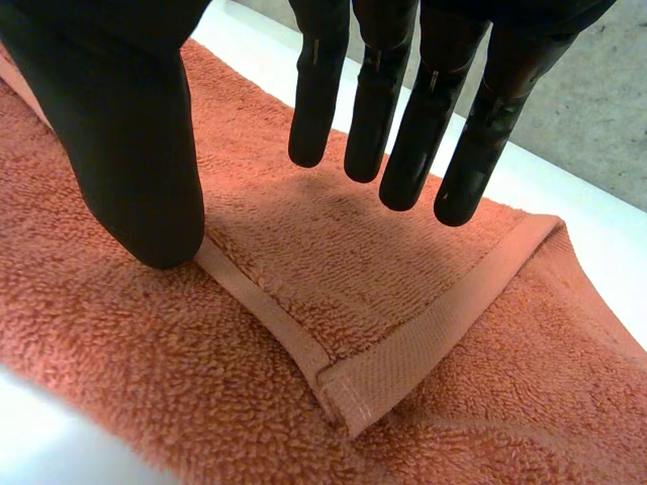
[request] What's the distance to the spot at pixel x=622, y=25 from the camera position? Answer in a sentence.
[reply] Looking through the camera, the spot at pixel x=622, y=25 is about 43.9 cm away.
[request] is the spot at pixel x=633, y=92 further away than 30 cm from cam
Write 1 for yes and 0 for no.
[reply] 1
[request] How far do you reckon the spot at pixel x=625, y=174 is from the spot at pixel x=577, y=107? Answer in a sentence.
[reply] distance from the spot at pixel x=625, y=174 to the spot at pixel x=577, y=107 is roughly 9.7 cm
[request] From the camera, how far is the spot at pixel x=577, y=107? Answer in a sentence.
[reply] Measured from the camera, the spot at pixel x=577, y=107 is 48.1 cm away.
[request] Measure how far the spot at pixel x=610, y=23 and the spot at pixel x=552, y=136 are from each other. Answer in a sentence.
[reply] In the real scene, the spot at pixel x=610, y=23 and the spot at pixel x=552, y=136 are separated by 13.1 cm, point to point.
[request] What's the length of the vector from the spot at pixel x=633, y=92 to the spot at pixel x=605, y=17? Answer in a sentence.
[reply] A straight line from the spot at pixel x=633, y=92 to the spot at pixel x=605, y=17 would be 9.0 cm long.
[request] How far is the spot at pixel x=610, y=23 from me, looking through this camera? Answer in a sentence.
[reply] In this image, the depth of the spot at pixel x=610, y=23 is roughly 44.5 cm.
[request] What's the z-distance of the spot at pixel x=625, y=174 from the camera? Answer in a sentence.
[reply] The spot at pixel x=625, y=174 has a depth from the camera of 46.6 cm.
